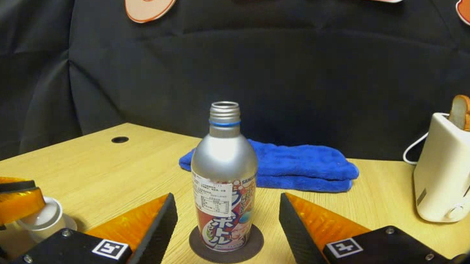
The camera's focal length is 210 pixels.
[request] Relative to the photo, should the dark round coaster at (219, 257) be pushed down or up so it arrives at the bottle at (225, 158)?
[reply] up
[request] Does the bottle at (225, 158) have a width larger than 100 millimeters? Return a boolean.
[reply] False
